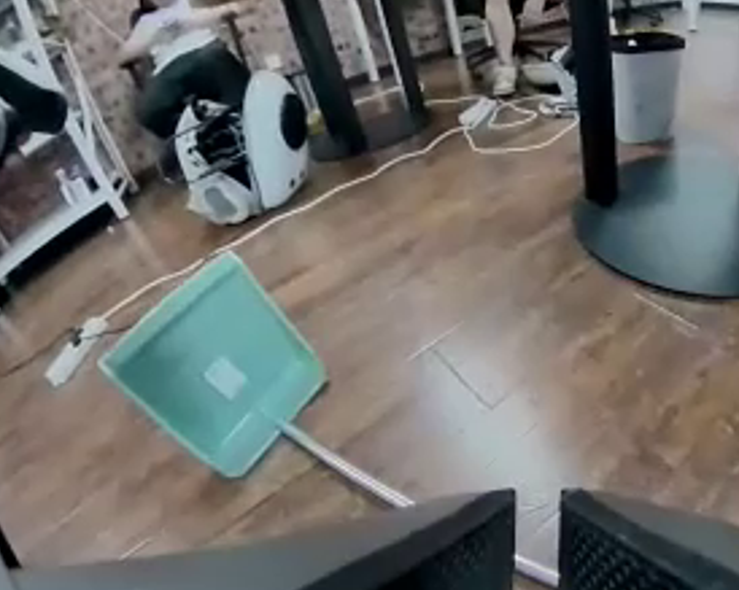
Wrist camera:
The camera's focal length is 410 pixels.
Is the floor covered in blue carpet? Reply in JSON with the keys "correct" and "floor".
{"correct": false, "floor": "brown, wood-look planks"}

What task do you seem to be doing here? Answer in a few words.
Picking up or moving a dustpan

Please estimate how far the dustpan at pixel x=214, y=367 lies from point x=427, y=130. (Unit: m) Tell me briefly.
Just about 1.225 meters.

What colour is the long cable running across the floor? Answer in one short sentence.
The cable is white.

